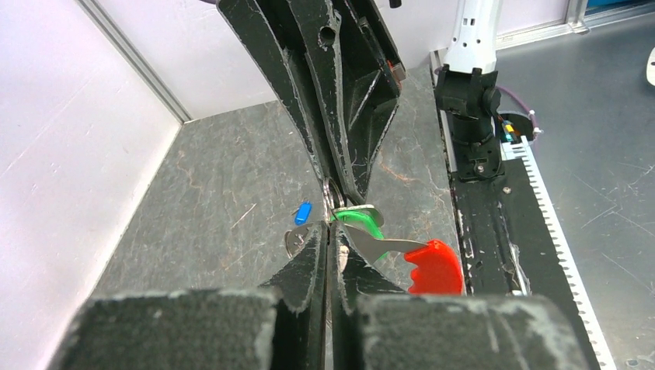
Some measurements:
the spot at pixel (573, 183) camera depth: 47.9 centimeters
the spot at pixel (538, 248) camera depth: 43.8 centimeters
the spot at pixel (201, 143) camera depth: 88.2 centimeters
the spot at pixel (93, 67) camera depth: 77.4 centimeters
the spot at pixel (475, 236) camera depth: 48.0 centimeters
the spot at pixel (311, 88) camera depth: 17.7 centimeters
